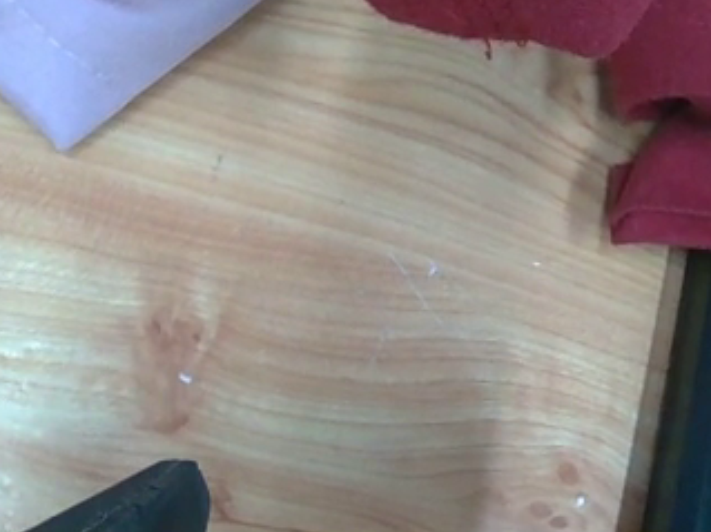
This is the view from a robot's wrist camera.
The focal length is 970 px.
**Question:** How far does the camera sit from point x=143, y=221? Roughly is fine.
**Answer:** 8 inches.

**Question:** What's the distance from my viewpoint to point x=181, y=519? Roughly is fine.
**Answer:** 6 inches.

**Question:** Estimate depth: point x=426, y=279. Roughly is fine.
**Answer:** 9 inches.

